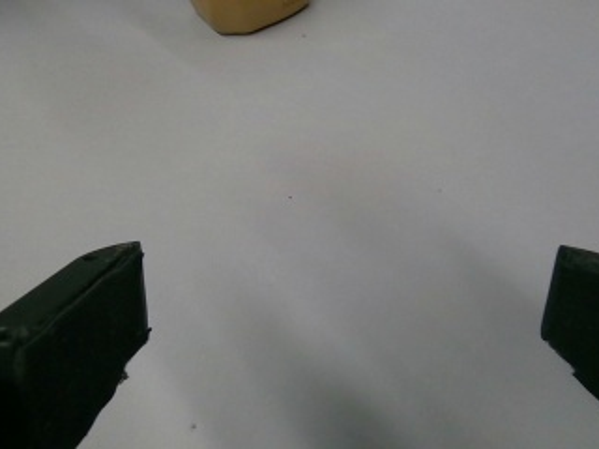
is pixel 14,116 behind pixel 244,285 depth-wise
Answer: yes
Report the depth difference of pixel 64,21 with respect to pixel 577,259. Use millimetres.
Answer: 218
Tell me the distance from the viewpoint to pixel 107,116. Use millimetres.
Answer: 229
